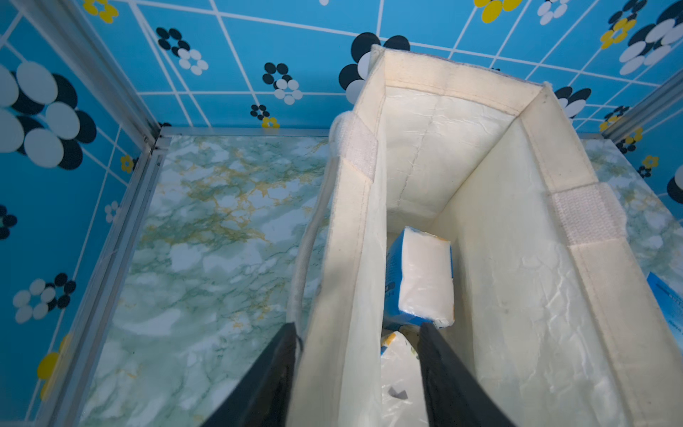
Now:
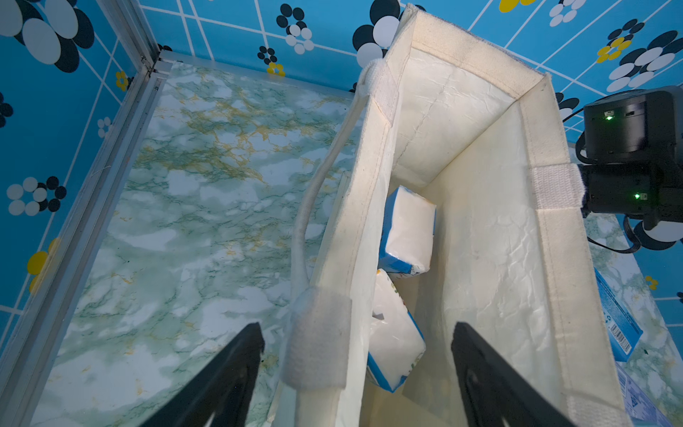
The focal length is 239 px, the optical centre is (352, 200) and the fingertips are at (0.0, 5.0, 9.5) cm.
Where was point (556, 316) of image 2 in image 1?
[629, 393]
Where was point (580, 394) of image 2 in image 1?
out of view
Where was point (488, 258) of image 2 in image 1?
[520, 311]
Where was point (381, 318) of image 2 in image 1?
[403, 397]
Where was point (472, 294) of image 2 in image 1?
[508, 359]
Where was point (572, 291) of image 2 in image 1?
[643, 355]
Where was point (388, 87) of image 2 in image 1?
[362, 139]
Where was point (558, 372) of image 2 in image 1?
out of view
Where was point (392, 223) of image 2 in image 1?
[402, 273]
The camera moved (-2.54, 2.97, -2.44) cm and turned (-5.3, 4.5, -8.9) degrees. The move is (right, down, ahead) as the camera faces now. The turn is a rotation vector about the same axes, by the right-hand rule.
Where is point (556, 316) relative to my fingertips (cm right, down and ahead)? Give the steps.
In image 1: (629, 393)
Lens distortion: small
Corrected for the turn = (629, 393) rotated by (5.3, -4.5, 8.9) degrees = (546, 379)
Parallax in y = 379 - 316 = 63 px
Pixels from centre = 379 - 200 = 179 px
Depth = (focal length · move down - pixels from centre · move ahead) / parallax = (239 · 2.97 - 179 · (-2.44)) / 63 = (709.83 - (-436.76)) / 63 = 1146.59 / 63 = 18.2 cm
Right of the camera ≈ 15.5 cm
Down from the camera ≈ 8.4 cm
Offset = (right, down, depth) - fingertips = (15.5, 8.4, 18.2) - (0.0, 5.0, 9.5) = (15.5, 3.4, 8.7) cm
Would closing now pinch that exact spot? no
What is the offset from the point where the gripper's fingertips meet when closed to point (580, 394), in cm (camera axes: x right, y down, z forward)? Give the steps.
In image 1: out of view, so can't triangulate
Depth by eye ≈ 15.9 cm
Right of the camera ≈ 15.2 cm
Down from the camera ≈ 12.2 cm
Offset = (right, down, depth) - fingertips = (15.2, 12.2, 15.9) - (0.0, 5.0, 9.5) = (15.2, 7.2, 6.4) cm
Would closing now pinch that exact spot? no
